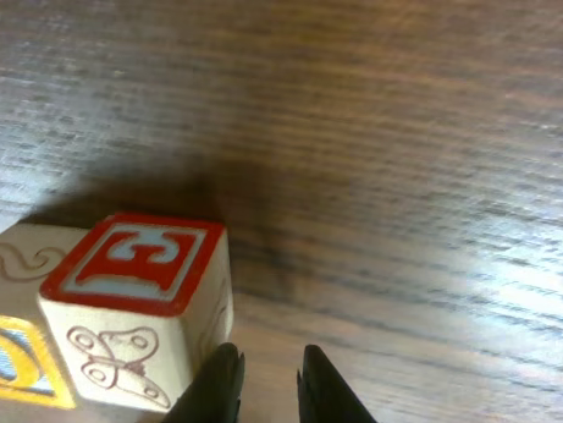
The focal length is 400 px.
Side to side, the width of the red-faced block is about 0.042 meters.
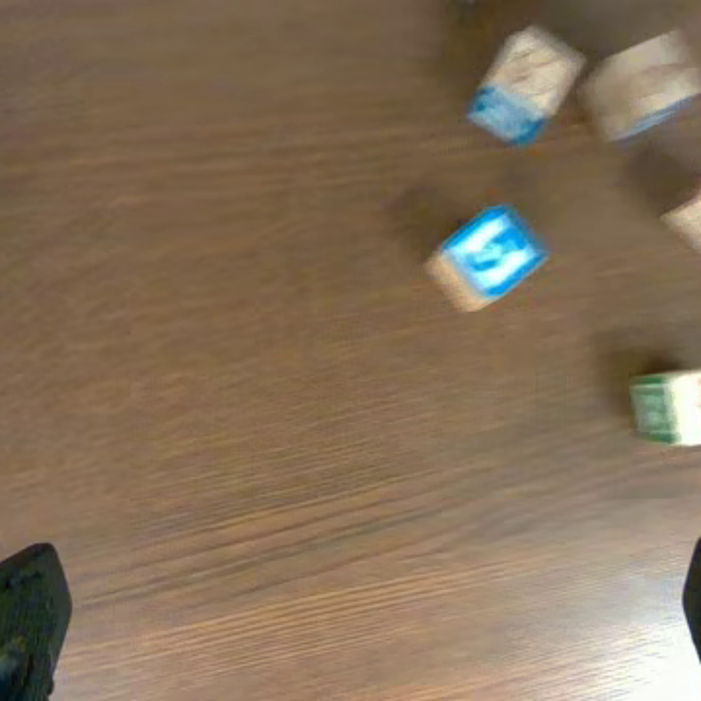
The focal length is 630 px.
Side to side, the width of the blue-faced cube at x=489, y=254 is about 0.031 meters.
